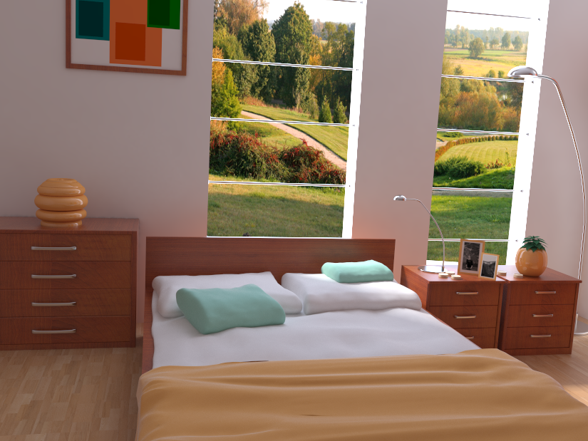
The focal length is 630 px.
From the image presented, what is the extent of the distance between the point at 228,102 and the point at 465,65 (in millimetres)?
2202

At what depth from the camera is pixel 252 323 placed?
2741mm

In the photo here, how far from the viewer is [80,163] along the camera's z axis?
3499mm

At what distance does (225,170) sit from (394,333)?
10.8 ft

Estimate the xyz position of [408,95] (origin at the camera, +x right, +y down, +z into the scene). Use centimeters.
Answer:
(70, -76, 385)

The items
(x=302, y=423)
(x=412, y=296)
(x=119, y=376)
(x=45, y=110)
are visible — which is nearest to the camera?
(x=302, y=423)

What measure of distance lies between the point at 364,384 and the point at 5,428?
1380 mm

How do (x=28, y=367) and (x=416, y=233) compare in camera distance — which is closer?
(x=28, y=367)

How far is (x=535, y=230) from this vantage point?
419 centimetres

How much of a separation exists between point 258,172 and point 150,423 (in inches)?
162

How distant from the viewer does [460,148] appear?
5.94 metres

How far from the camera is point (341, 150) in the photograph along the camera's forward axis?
5.94 metres

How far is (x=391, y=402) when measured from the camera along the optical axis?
2.04 meters

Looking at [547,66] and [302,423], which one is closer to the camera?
[302,423]

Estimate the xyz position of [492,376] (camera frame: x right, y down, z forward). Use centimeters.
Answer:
(70, 56, 226)

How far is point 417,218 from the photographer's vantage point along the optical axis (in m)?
3.99

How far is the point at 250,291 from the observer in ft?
9.53

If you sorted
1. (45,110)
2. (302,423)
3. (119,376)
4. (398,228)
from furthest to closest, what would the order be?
(398,228), (45,110), (119,376), (302,423)

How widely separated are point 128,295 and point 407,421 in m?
1.83

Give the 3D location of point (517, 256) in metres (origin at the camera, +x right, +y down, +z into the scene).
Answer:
(1.25, 0.20, 3.54)

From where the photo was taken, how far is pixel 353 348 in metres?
2.62

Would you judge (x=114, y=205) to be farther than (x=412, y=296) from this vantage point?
Yes

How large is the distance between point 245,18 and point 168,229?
2691 mm
